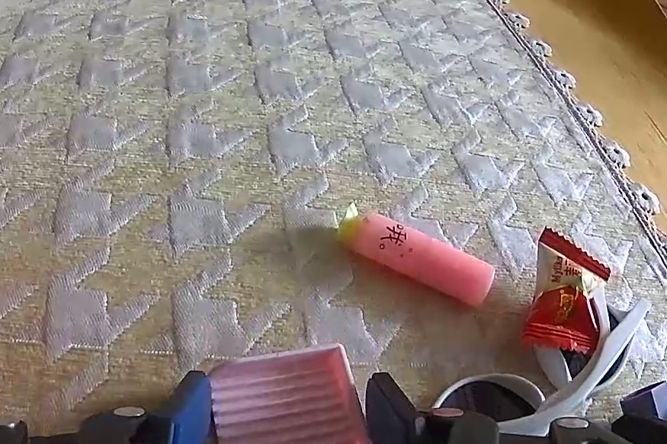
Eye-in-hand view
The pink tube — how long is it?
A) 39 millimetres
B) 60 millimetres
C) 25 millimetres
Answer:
B)
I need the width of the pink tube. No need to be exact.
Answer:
17 millimetres
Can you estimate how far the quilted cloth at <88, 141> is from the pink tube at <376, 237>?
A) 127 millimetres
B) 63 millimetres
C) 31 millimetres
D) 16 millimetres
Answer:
A)
